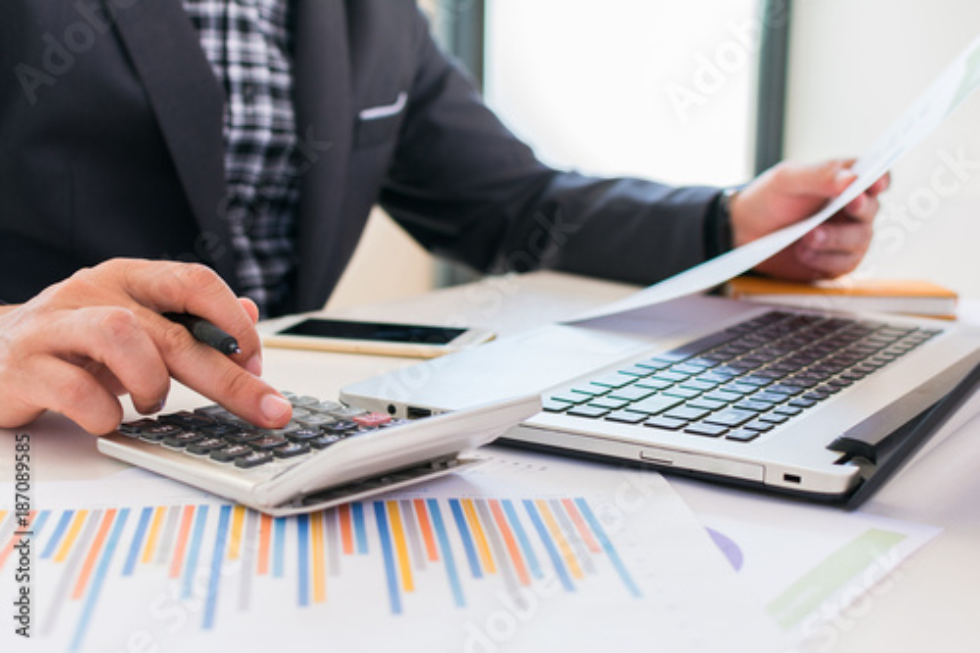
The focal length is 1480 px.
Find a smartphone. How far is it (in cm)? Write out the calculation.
Pixel: (375, 338)
Opposite edges: (267, 334), (492, 338)
Size in the image = sqrt((492 - 267)**2 + (338 - 334)**2) = 225 px
Real size ~ 12.8 cm
Distance from the camera = focal length * real size / size in the image = 1480 * 12.8 / 225 = 84.2 cm
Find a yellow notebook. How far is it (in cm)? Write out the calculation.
Pixel: (851, 295)
Opposite edges: (728, 287), (955, 301)
Size in the image = sqrt((955 - 728)**2 + (301 - 287)**2) = 227 px
Real size ~ 14.5 cm
Distance from the camera = focal length * real size / size in the image = 1480 * 14.5 / 227 = 94.5 cm
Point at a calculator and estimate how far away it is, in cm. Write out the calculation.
Pixel: (310, 452)
Opposite edges: (102, 452), (538, 408)
Size in the image = sqrt((538 - 102)**2 + (452 - 408)**2) = 438 px
Real size ~ 18.1 cm
Distance from the camera = focal length * real size / size in the image = 1480 * 18.1 / 438 = 61.2 cm
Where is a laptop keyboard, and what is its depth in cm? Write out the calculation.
Pixel: (743, 377)
Opposite edges: (547, 408), (935, 334)
Size in the image = sqrt((935 - 547)**2 + (408 - 334)**2) = 395 px
Real size ~ 19.3 cm
Distance from the camera = focal length * real size / size in the image = 1480 * 19.3 / 395 = 72.3 cm
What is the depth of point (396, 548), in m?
0.581
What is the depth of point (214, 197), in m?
0.961
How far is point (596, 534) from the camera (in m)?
0.592
